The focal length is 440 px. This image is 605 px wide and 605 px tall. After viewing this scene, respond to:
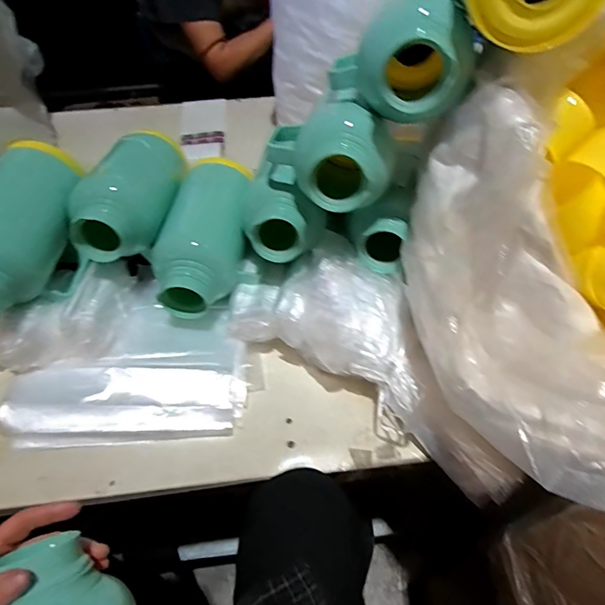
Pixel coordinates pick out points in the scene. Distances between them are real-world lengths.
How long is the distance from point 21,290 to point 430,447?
53.2cm

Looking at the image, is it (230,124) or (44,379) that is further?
(230,124)

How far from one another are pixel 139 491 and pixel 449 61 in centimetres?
57.7

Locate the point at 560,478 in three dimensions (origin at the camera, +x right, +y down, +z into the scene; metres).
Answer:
(0.219, 0.149, 0.372)

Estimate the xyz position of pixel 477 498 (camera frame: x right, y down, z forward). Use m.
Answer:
(0.204, 0.229, 0.512)

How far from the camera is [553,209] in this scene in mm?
454

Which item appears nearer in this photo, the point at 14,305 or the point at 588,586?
the point at 588,586

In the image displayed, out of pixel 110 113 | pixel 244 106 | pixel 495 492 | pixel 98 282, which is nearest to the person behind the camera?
pixel 495 492

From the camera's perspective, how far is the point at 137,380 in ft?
1.938

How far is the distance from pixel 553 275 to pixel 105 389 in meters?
0.554

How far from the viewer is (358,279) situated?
563mm

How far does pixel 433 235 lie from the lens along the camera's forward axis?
49.9 cm

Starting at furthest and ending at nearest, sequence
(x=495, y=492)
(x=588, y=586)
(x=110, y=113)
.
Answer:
(x=110, y=113)
(x=495, y=492)
(x=588, y=586)

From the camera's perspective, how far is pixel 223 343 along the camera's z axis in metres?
0.624

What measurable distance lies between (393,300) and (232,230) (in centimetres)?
24.4

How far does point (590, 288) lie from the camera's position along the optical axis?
0.459m

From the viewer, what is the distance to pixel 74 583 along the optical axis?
341 mm

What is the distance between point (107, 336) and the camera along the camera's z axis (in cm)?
58.7

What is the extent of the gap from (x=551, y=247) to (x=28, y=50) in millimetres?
940

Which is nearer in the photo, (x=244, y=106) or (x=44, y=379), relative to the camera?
(x=44, y=379)

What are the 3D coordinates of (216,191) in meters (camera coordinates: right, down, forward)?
(-0.119, -0.154, 0.613)

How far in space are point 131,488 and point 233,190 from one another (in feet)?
1.315

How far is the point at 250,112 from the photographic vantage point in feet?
3.595
